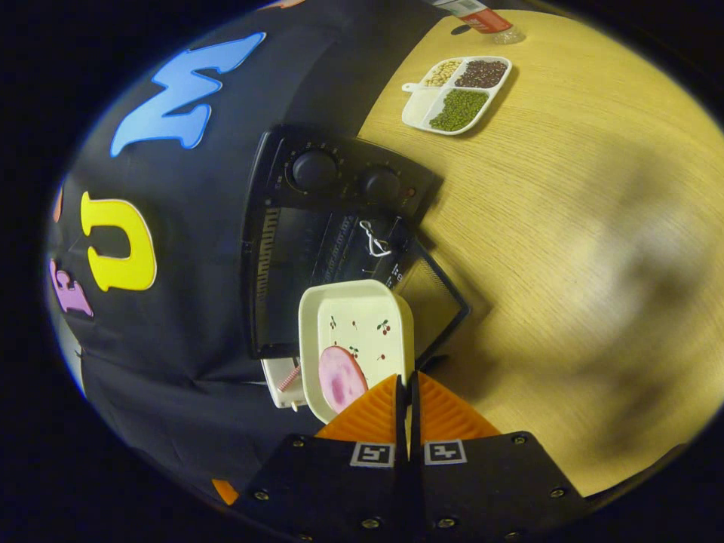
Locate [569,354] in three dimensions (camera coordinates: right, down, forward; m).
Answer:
(0.147, 0.070, 0.118)

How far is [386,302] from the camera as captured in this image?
17.3 cm

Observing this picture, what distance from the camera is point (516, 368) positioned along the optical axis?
0.518 ft

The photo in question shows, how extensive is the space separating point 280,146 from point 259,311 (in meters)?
0.221

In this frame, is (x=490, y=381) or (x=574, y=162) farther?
(x=490, y=381)

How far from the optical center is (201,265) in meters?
0.536

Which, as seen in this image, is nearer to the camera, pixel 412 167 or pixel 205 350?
pixel 412 167

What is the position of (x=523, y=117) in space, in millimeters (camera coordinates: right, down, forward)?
(138, -167, 141)

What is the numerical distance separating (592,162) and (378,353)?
0.770 ft

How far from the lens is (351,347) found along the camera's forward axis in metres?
0.197

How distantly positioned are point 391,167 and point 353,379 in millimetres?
214

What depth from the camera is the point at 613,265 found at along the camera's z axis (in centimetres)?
9.3

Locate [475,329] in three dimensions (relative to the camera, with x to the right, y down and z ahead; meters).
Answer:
(0.104, 0.061, 0.200)

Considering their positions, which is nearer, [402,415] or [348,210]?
[402,415]

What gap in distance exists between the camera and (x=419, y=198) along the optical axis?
242 millimetres

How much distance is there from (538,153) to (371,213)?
172 mm

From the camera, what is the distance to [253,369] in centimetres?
77.8

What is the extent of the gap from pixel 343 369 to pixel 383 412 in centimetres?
10.7

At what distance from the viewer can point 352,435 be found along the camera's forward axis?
0.075 metres

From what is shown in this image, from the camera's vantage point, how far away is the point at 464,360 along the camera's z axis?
209 mm

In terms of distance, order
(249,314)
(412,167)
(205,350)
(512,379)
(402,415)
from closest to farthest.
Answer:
1. (402,415)
2. (512,379)
3. (412,167)
4. (249,314)
5. (205,350)

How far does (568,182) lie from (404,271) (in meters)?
0.181

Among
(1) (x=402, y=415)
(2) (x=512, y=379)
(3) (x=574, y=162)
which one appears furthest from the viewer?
(2) (x=512, y=379)
